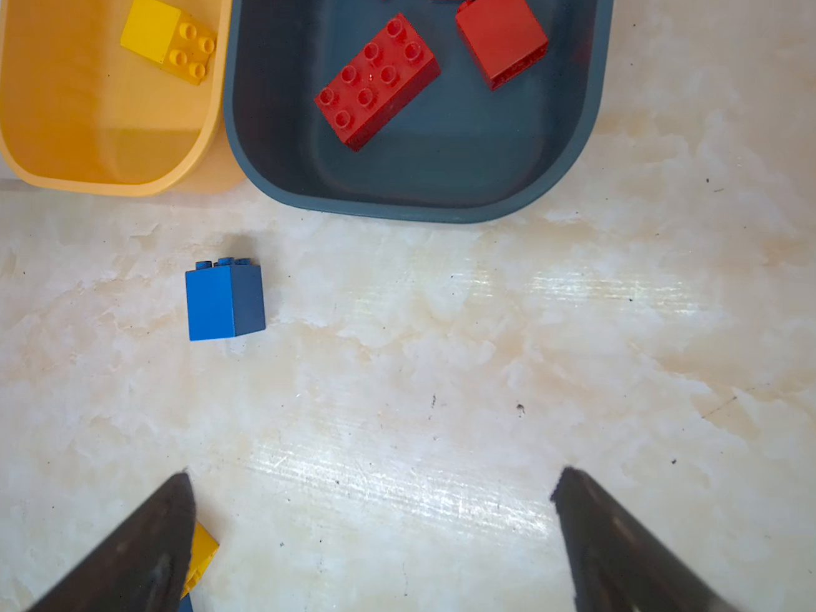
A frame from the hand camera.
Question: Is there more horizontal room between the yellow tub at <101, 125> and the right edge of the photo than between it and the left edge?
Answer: yes

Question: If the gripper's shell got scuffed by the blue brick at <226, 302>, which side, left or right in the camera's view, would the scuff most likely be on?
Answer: left

